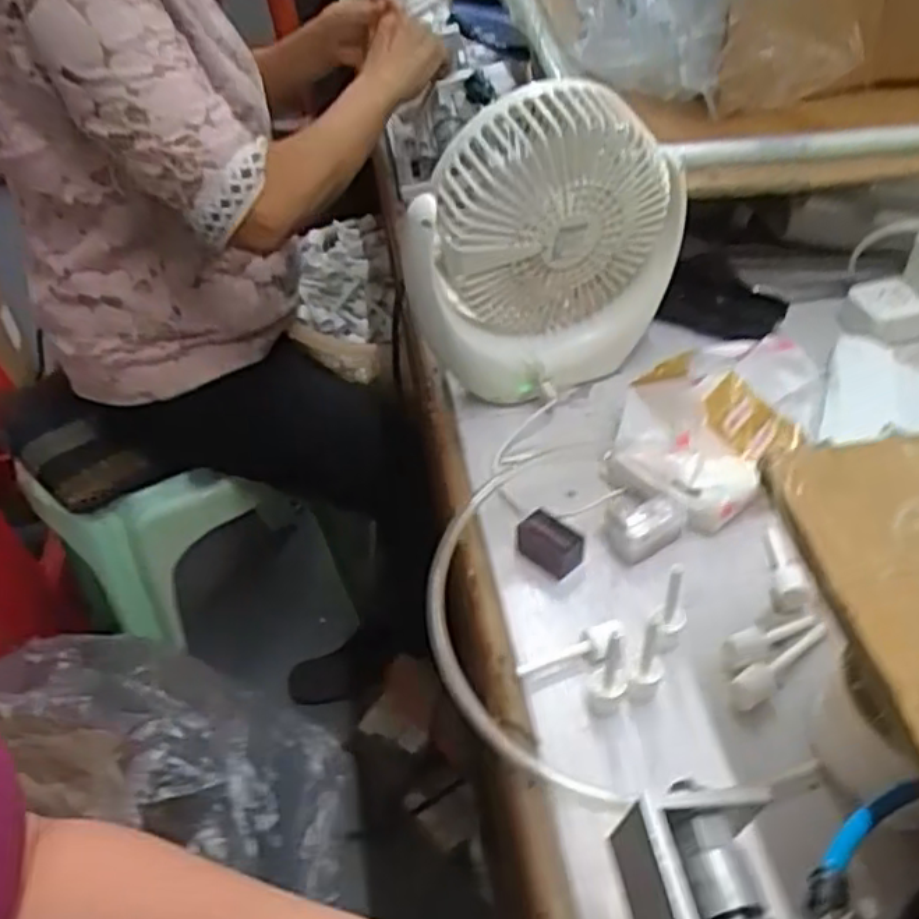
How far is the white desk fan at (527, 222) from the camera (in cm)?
59.8
